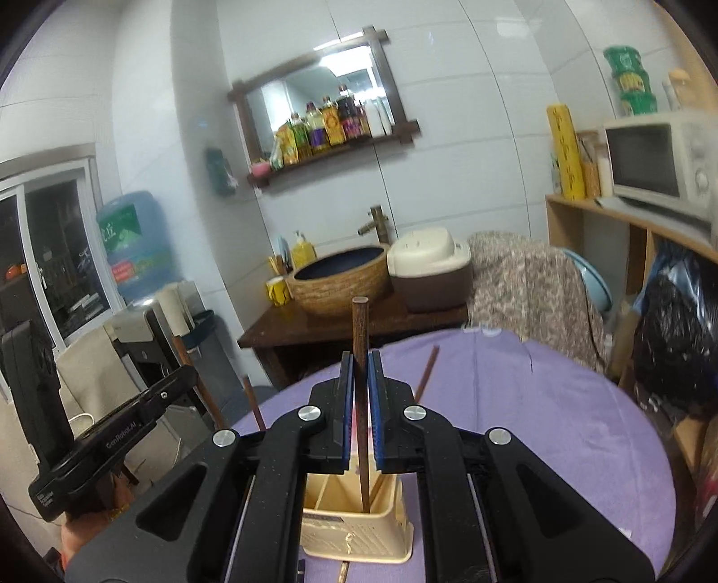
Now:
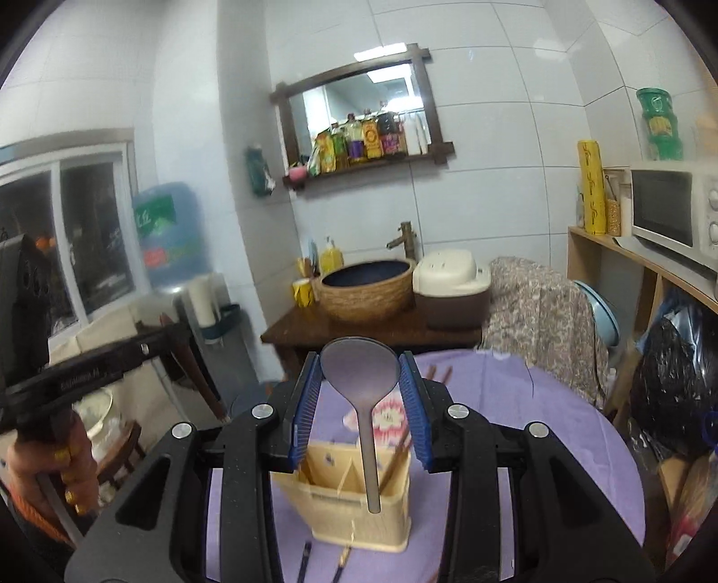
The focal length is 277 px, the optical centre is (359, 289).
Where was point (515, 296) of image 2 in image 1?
[499, 269]
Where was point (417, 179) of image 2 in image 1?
[383, 161]
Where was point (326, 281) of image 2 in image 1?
[299, 276]
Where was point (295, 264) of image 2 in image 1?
[267, 262]
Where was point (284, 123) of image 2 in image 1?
[243, 121]
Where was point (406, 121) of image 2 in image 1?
[367, 104]
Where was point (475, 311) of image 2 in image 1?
[457, 287]
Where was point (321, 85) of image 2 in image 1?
[278, 79]
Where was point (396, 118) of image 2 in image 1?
[356, 102]
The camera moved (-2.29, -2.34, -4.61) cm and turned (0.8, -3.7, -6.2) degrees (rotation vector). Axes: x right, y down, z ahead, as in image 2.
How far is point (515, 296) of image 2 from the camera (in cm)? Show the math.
Same point in image 1: (499, 269)
Lens distortion: too large to triangulate
Estimated depth: about 73.6 cm
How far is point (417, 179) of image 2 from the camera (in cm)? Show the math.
Same point in image 1: (383, 161)
Lens distortion: too large to triangulate
Estimated depth: about 108.8 cm
